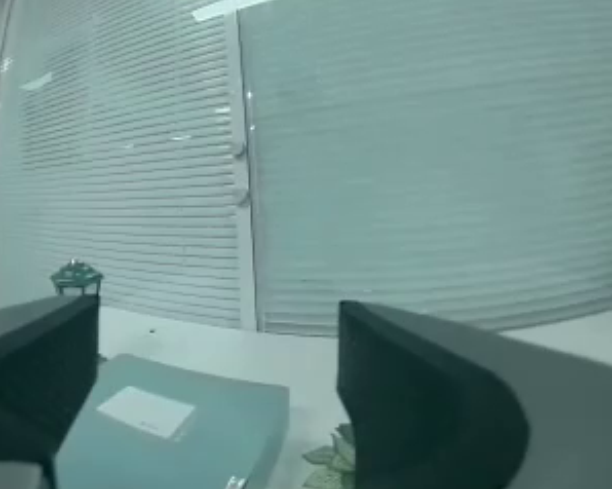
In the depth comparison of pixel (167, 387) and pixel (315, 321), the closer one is pixel (167, 387).
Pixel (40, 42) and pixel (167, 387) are 1156 mm apart.
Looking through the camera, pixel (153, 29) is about 580 mm away.
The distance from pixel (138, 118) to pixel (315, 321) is 606 mm.
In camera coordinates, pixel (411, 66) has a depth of 513 mm.
